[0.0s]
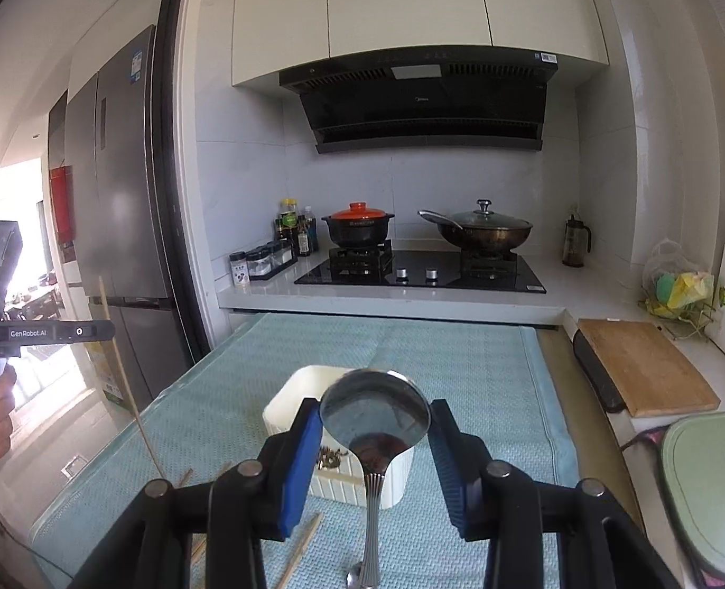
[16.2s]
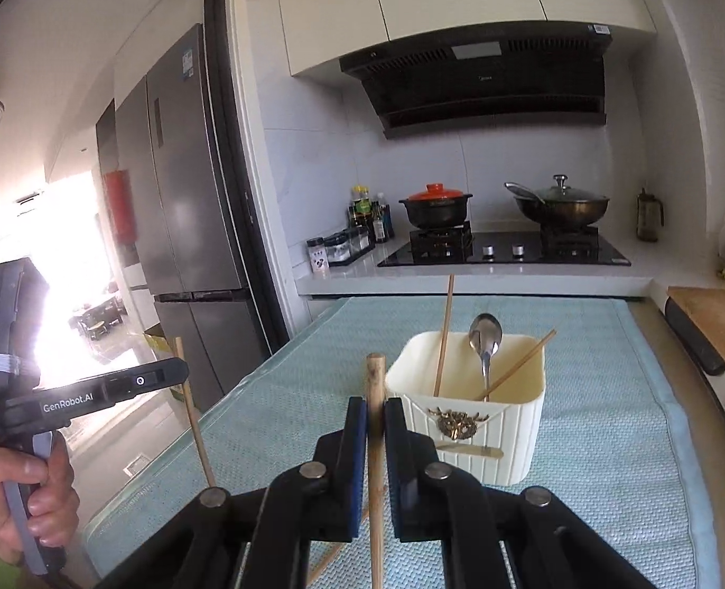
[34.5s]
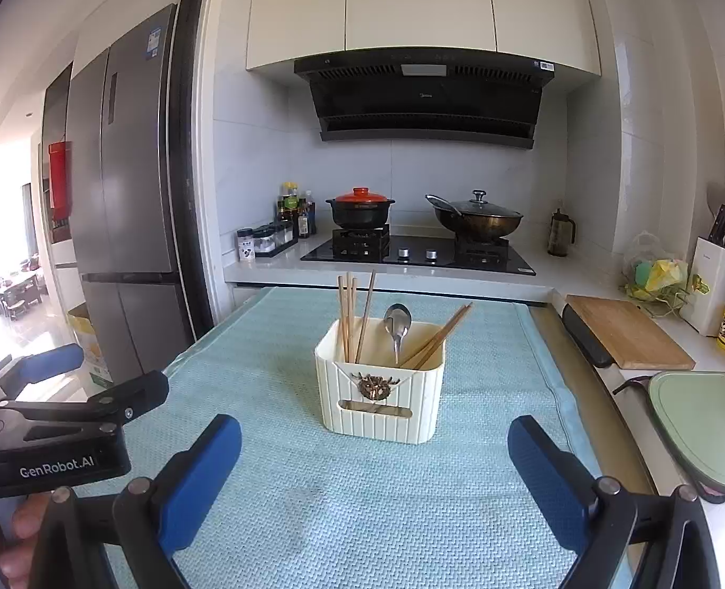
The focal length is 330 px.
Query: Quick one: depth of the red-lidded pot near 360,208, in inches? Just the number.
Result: 42.9
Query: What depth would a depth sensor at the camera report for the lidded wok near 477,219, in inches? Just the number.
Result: 37.5
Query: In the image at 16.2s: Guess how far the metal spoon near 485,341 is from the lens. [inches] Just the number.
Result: 14.1
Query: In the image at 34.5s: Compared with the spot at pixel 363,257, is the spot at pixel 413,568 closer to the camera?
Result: yes
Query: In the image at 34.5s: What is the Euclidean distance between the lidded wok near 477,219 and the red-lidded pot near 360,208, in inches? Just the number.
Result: 15.4
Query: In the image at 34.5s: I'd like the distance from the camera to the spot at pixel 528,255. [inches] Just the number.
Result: 43.7
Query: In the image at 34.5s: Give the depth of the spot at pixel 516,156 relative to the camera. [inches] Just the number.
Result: 46.7
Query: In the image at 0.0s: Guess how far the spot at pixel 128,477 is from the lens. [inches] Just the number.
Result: 14.0
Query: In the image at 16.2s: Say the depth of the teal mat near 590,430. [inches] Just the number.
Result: 12.3
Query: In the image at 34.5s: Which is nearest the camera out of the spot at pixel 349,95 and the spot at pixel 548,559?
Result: spot at pixel 548,559
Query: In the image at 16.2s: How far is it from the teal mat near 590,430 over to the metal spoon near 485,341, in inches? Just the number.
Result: 7.6
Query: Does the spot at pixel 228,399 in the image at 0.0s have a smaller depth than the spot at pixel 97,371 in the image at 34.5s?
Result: yes
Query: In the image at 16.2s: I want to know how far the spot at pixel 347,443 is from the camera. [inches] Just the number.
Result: 3.6
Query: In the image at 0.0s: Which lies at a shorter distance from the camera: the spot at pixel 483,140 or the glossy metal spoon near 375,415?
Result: glossy metal spoon near 375,415
